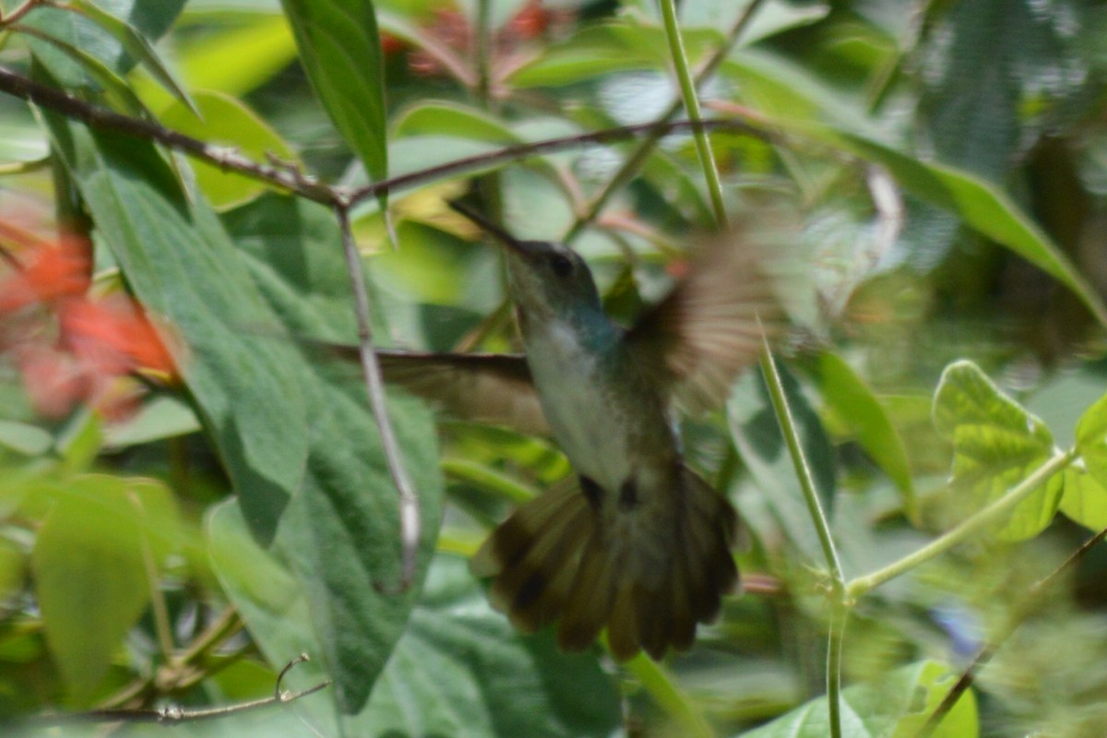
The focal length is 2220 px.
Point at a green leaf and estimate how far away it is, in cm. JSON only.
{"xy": [342, 456], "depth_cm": 42.1}
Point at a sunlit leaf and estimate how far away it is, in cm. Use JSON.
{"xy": [199, 311], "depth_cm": 38.3}
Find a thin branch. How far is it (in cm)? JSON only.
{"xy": [552, 148], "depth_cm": 35.0}
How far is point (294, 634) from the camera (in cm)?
42.2
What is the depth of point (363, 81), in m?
0.394
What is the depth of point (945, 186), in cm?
44.8
